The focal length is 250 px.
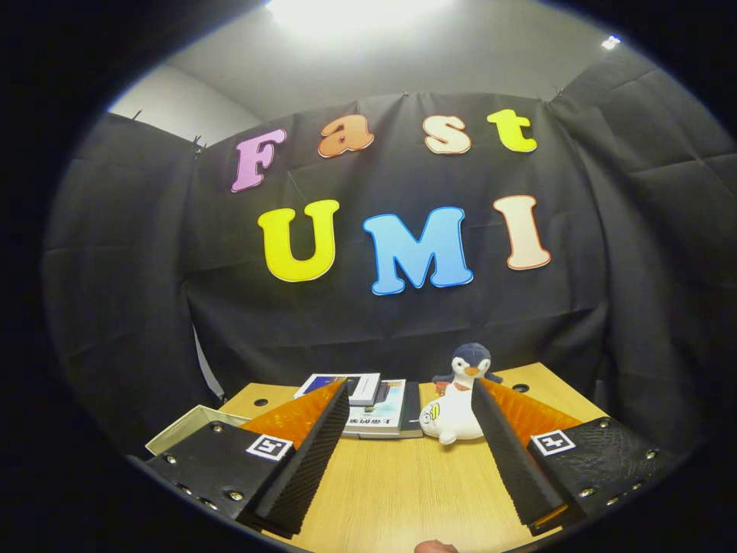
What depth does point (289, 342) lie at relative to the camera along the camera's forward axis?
92.9 cm

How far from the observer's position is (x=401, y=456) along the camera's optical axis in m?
0.42

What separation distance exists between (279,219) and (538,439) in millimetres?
1003

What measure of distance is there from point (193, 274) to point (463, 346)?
1.16 metres

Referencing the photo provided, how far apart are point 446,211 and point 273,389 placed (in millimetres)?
990

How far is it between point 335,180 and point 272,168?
0.30m

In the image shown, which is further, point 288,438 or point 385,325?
point 385,325

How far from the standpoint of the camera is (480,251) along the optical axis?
0.79 metres

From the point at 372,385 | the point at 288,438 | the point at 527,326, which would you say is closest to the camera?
the point at 288,438

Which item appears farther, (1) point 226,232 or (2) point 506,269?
(1) point 226,232

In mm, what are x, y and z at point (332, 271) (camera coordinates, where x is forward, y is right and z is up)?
(892, -131, 21)

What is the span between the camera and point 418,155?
0.82m

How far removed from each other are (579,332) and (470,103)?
1.17m

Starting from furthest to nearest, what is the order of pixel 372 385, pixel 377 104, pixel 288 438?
pixel 377 104
pixel 372 385
pixel 288 438

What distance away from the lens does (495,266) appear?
781 mm

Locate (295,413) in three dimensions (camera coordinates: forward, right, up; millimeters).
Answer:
(104, -39, -76)

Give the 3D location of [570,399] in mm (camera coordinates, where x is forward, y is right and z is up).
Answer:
(430, 524, -379)

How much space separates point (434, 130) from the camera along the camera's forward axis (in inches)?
31.89

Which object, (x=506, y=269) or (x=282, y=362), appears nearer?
(x=506, y=269)

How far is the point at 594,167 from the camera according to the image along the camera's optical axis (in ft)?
1.89

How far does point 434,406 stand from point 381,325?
422mm

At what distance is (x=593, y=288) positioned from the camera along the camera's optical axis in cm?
64.4

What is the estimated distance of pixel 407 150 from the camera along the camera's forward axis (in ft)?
2.71
